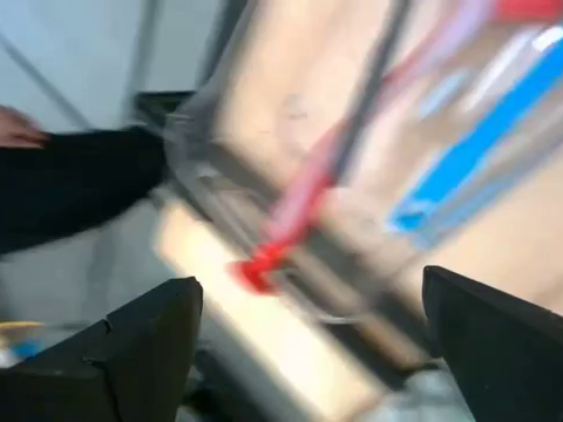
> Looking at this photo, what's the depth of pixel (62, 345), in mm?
65 mm
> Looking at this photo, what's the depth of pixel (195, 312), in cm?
10.0 cm
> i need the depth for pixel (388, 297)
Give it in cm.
29.9 cm
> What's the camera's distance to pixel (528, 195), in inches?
9.3 in
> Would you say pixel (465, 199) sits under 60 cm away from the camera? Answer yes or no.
Yes
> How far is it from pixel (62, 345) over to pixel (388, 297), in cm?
26.8 cm
